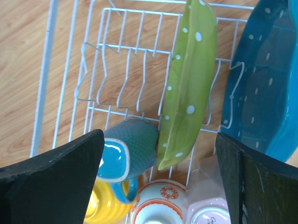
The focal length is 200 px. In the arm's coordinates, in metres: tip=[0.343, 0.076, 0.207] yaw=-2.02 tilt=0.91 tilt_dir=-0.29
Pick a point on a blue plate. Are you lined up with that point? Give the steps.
Blue plate: pixel (274, 79)
Spot straight below the gripper: (187, 123)
Error right in the image ~ 0.094 m
Error up in the image ~ 0.046 m
Image right, in the arm's axes = (cos(yaw), sin(yaw)) = (cos(-2.02), sin(-2.02)) = (-0.434, -0.901)
Image up, in the arm's axes = (-sin(yaw), cos(yaw)) = (0.901, -0.434)
Move = error right * image right + error up * image up = 0.094 * (-0.434, -0.901) + 0.046 * (0.901, -0.434) = (0.001, -0.105) m
Target = tip + move = (0.343, 0.076) + (0.001, -0.105) = (0.344, -0.029) m
Distance to move = sqrt(0.001**2 + (-0.105)**2) = 0.105 m
Lined up (within 0.02 m)? 0.105 >= 0.02, so no
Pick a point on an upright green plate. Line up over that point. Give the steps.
Upright green plate: pixel (187, 89)
Spot straight below the gripper: (187, 123)
Error right in the image ~ 0.022 m
Error up in the image ~ 0.034 m
Image right, in the arm's axes = (cos(yaw), sin(yaw)) = (cos(-2.02), sin(-2.02)) = (-0.434, -0.901)
Image up, in the arm's axes = (-sin(yaw), cos(yaw)) = (0.901, -0.434)
Move = error right * image right + error up * image up = 0.022 * (-0.434, -0.901) + 0.034 * (0.901, -0.434) = (0.021, -0.035) m
Target = tip + move = (0.343, 0.076) + (0.021, -0.035) = (0.364, 0.041) m
Distance to move = sqrt(0.021**2 + (-0.035)**2) = 0.041 m
Lined up before the move (within 0.02 m)? 0.041 >= 0.02, so no
